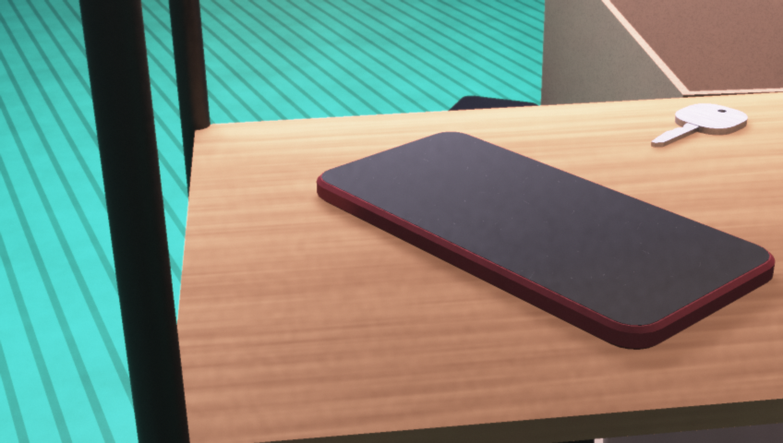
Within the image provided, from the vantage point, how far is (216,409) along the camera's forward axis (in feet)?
1.05

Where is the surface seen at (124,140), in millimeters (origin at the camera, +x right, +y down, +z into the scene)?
(-60, -18, 259)

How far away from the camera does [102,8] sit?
0.25 meters

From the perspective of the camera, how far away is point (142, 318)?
27.8 cm

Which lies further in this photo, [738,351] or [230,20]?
[230,20]

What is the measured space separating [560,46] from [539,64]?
0.28m

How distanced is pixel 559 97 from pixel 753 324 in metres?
0.61

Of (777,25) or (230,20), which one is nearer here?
(777,25)

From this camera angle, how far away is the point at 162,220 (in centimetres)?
27.3

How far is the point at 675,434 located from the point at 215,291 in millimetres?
198

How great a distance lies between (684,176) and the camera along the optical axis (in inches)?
18.07

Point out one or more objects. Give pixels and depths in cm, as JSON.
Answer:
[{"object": "key", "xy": [703, 123], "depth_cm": 50.3}]

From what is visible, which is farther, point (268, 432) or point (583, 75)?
point (583, 75)

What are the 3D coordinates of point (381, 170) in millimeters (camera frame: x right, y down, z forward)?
(-4, -20, 449)

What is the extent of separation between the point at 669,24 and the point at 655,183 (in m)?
0.59

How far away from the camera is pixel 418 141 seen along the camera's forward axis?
475mm

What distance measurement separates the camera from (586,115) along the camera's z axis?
0.52 meters

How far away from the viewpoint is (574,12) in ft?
2.87
